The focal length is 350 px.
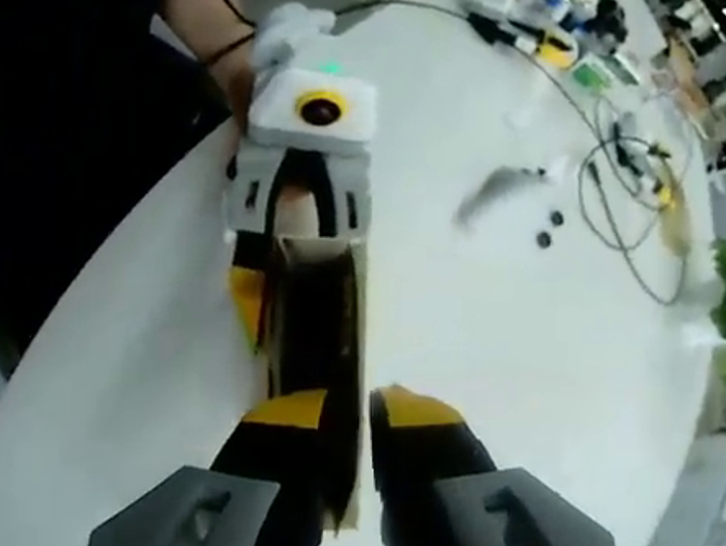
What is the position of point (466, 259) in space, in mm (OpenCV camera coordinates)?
(105, -12, 344)

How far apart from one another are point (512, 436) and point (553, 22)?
0.69 m

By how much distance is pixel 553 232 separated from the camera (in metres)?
0.40

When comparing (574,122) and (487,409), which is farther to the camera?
(574,122)

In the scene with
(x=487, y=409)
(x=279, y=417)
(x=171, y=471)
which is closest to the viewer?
(x=279, y=417)

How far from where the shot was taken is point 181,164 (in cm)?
26.3

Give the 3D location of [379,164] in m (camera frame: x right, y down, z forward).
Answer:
(0.017, -0.106, 0.329)

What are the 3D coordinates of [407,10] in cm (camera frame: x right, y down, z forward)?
(7.0, -37.6, 39.6)

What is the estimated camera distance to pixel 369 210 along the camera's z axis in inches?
8.96

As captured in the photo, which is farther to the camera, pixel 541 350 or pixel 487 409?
pixel 541 350

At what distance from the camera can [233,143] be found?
0.28m

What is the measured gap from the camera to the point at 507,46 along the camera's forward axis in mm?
459

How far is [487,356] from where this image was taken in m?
0.34

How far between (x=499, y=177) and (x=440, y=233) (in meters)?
0.12

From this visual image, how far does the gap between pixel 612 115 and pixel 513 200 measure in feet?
1.51

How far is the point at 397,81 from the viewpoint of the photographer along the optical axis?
0.36 metres

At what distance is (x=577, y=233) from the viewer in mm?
420

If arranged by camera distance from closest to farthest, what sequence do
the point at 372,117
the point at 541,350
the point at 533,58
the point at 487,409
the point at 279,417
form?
1. the point at 279,417
2. the point at 372,117
3. the point at 487,409
4. the point at 541,350
5. the point at 533,58

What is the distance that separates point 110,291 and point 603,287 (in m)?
0.59

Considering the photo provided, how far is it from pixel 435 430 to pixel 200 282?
229 millimetres

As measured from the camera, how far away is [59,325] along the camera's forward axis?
0.21 m

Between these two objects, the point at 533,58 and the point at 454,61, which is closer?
the point at 454,61

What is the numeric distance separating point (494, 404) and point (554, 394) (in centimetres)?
10.2
